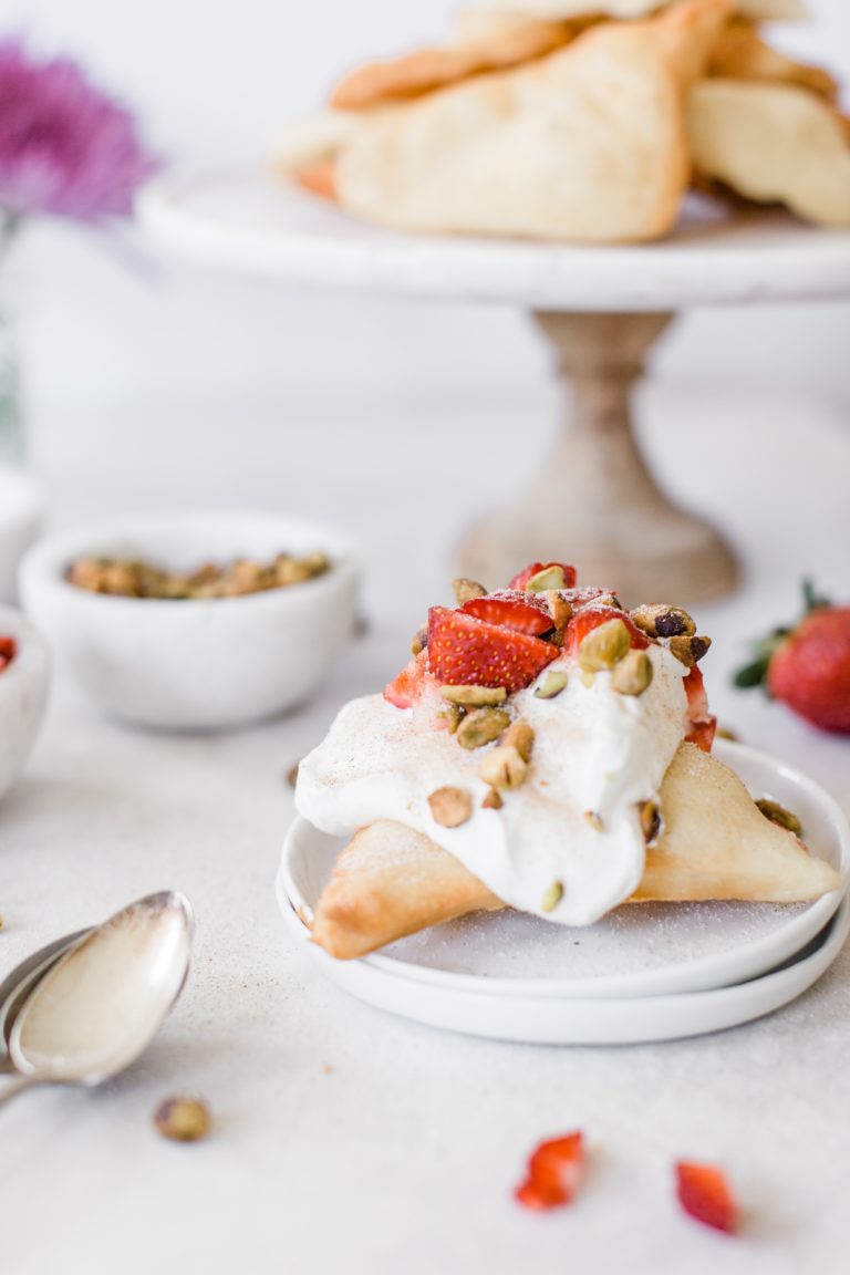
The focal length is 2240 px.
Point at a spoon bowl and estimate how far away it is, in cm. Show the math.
Location: (102, 996)
Endpoints: (26, 1080), (188, 904)
Span in the image = sqrt((188 - 26)**2 + (1080 - 904)**2) = 239 px
Physical span ~ 4.9 cm
Depth = focal length * physical span / span in the image = 2240 * 4.9 / 239 = 45.9 cm
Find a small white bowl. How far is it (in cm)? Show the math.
Location: (194, 632)
Endpoints: (28, 612), (352, 622)
Span in the image = sqrt((352 - 28)**2 + (622 - 612)**2) = 324 px
Physical span ~ 9.0 cm
Depth = focal length * physical span / span in the image = 2240 * 9.0 / 324 = 62.2 cm
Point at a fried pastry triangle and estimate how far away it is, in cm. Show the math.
Location: (675, 870)
Endpoints: (320, 900), (790, 836)
Span in the image = sqrt((790 - 320)**2 + (900 - 836)**2) = 474 px
Physical span ~ 9.9 cm
Depth = focal length * physical span / span in the image = 2240 * 9.9 / 474 = 46.8 cm
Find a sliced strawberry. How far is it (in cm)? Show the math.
Location: (483, 652)
Endpoints: (428, 639), (549, 663)
Span in the image = sqrt((549 - 428)**2 + (663 - 639)**2) = 123 px
Physical span ~ 2.7 cm
Depth = focal length * physical span / span in the image = 2240 * 2.7 / 123 = 49.2 cm
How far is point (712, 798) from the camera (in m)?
0.474
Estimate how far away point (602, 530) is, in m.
0.744
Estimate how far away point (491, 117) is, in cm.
66.6
